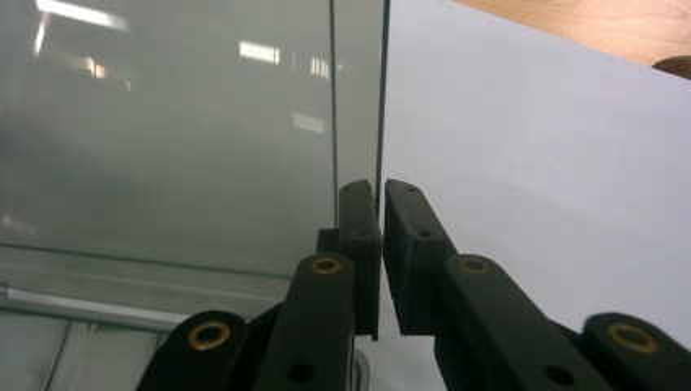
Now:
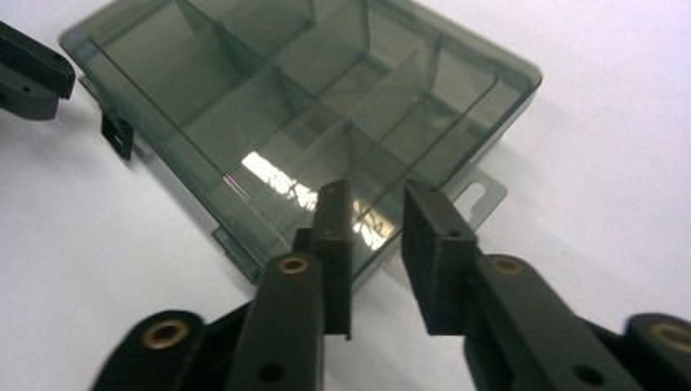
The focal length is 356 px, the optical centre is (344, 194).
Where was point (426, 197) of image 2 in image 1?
on the gripper
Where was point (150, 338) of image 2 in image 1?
on the gripper
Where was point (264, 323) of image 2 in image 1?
on the gripper
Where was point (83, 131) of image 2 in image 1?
out of view
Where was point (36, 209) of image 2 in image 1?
out of view
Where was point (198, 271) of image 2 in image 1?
out of view
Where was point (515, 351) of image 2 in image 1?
on the gripper
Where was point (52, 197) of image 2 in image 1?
out of view
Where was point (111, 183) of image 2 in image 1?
out of view
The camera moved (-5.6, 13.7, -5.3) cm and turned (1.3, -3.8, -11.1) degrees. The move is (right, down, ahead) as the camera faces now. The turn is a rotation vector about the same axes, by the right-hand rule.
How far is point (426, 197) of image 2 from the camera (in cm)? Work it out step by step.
In image 1: it moves with the camera, so can't triangulate
Depth ≈ 9.2 cm
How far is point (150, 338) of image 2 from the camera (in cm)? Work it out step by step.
In image 1: it moves with the camera, so can't triangulate
Depth ≈ 5.6 cm
